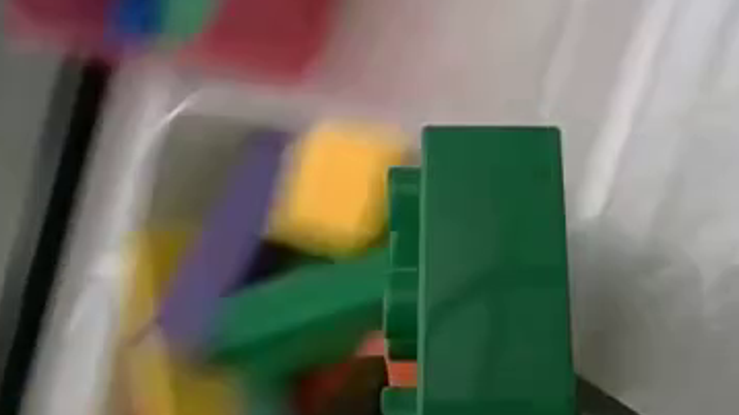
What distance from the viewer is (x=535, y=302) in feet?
0.266

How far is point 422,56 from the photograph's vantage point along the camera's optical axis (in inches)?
10.55

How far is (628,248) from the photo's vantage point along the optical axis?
0.720 ft

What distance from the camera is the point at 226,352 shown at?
0.552ft

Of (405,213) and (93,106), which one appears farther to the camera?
(93,106)

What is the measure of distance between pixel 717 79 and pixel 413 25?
113mm

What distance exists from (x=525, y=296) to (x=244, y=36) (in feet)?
0.652

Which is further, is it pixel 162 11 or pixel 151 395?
pixel 162 11

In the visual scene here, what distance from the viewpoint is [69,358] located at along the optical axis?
0.351 metres

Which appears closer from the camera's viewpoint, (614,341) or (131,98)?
(614,341)

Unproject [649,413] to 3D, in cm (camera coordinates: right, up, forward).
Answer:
(9.0, -6.7, 20.9)

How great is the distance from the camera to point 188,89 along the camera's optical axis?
1.084 ft

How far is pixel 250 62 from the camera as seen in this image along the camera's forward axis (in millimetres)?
261

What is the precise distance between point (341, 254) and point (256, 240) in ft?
0.090

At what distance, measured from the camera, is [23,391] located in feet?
1.201

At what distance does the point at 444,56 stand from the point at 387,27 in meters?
0.030

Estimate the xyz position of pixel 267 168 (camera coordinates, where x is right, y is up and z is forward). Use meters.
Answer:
(-0.030, 0.011, 0.201)

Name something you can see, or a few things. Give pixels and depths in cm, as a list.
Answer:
- long green block (490, 356): 7.9 cm
